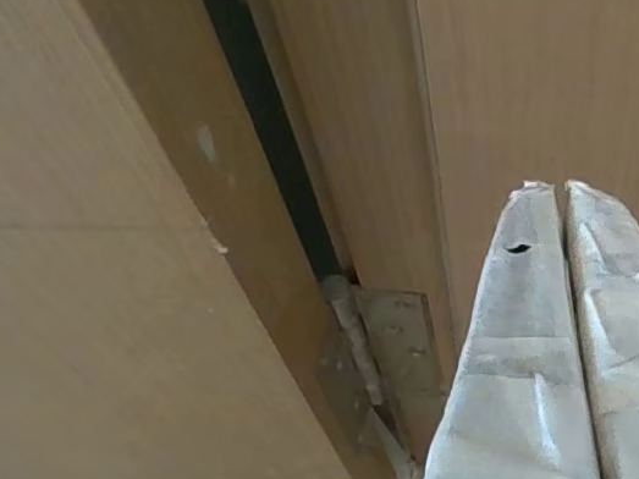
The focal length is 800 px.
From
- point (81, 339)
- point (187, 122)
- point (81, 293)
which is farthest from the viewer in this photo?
point (81, 339)

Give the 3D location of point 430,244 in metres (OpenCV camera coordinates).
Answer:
(0.058, 0.003, 0.413)

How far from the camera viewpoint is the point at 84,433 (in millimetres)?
572

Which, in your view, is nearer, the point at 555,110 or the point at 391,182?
the point at 555,110

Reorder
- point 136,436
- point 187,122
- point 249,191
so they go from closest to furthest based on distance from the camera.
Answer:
point 187,122 < point 249,191 < point 136,436

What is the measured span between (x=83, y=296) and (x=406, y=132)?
0.163 metres

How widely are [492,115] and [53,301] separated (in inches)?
8.68

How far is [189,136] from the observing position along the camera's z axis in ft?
0.966

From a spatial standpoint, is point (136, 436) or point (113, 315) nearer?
point (113, 315)

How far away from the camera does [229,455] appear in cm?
55.7

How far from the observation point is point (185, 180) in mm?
293

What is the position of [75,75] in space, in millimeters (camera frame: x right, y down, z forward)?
(-70, -48, 255)

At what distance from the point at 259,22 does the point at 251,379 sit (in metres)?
0.194

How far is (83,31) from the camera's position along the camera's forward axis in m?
0.238

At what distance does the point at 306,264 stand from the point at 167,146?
0.505 feet

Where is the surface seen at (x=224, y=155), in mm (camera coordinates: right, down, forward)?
(-35, -32, 321)

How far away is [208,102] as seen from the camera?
0.303 meters

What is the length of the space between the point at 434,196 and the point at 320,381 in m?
0.143

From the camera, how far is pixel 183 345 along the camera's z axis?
0.410m

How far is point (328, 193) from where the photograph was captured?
40.2 centimetres

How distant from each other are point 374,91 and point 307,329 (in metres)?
0.151

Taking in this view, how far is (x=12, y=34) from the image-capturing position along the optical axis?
0.807 feet

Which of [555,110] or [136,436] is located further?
[136,436]
